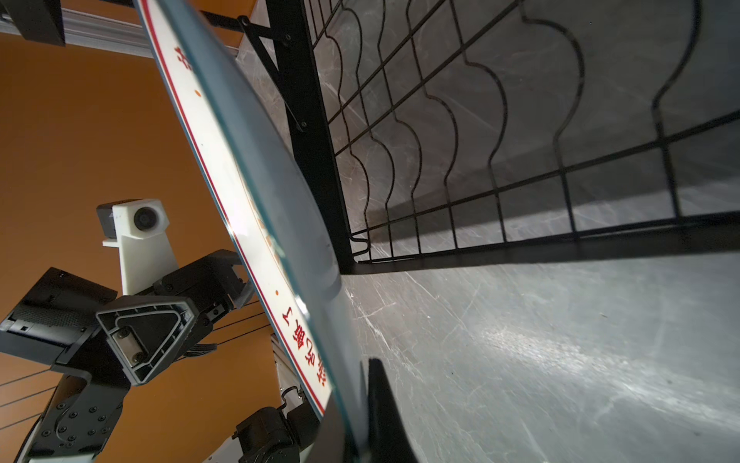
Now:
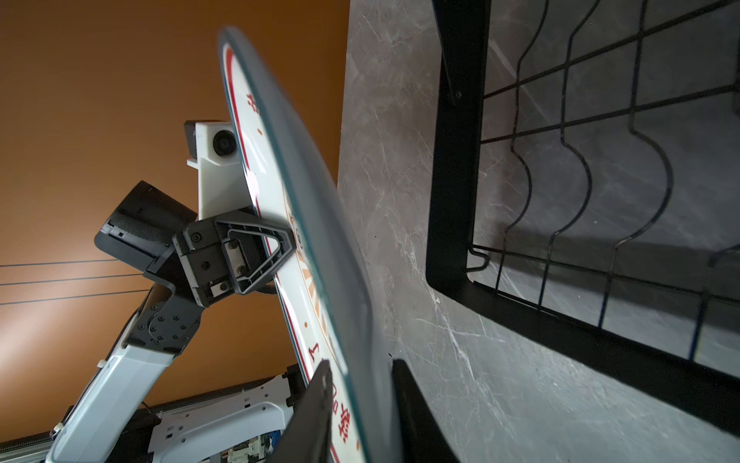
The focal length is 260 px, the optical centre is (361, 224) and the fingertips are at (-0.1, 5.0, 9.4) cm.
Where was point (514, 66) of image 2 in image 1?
[338, 94]
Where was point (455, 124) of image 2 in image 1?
[309, 146]
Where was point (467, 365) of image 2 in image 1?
[382, 339]
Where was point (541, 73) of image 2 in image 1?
[357, 91]
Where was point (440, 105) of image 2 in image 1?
[293, 140]
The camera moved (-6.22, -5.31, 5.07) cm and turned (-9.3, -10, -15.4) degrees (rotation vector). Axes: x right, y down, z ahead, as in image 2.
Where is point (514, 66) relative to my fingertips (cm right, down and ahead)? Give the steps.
Same point in image 1: (338, 94)
Lens distortion: small
With the camera's turn undone = (338, 94) rotated by (9.3, 10, 15.4) degrees = (429, 39)
Disparity in x = 429 - 514 = -85 px
Pixels from centre = 429 - 361 = 68 px
Depth = (focal length · move right - pixels from centre · move ahead) / disparity = (260 · (-6.22) - 68 · 5.07) / (-85) = (-1617.2 - 344.76) / (-85) = -1961.96 / (-85) = 23.1 cm
Right of the camera ≈ 13.7 cm
Down from the camera ≈ -13.1 cm
From the fingertips = (right, down, depth) - fingertips = (13.7, -13.1, 23.1) - (-0.1, 5.0, 9.4) = (13.8, -18.1, 13.7) cm
Would closing now pinch that exact spot? no
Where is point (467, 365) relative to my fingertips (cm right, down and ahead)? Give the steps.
Same point in image 1: (382, 339)
Lens distortion: small
With the camera's turn undone = (382, 339) rotated by (9.3, 10, 15.4) degrees = (401, 301)
Disparity in x = 401 - 467 = -66 px
Pixels from centre = 401 - 361 = 40 px
Depth = (focal length · move right - pixels from centre · move ahead) / disparity = (260 · (-6.22) - 40 · 5.07) / (-66) = (-1617.2 - 202.8) / (-66) = -1820 / (-66) = 27.6 cm
Right of the camera ≈ 11.3 cm
Down from the camera ≈ 14.1 cm
From the fingertips = (right, down, depth) - fingertips = (11.3, 14.1, 27.6) - (-0.1, 5.0, 9.4) = (11.4, 9.1, 18.2) cm
Would closing now pinch that exact spot? no
